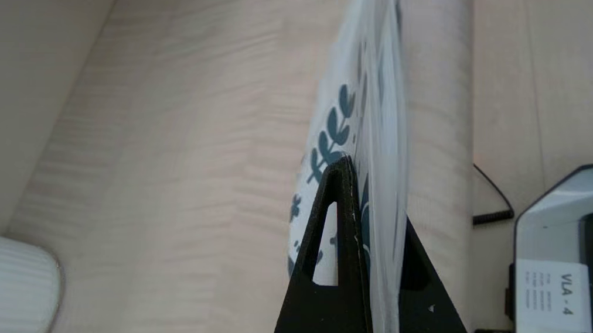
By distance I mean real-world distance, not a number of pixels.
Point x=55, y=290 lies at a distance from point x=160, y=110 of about 15.1 centimeters.
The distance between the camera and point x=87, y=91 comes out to 38.3 centimeters.
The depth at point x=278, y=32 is 29.9 centimeters.
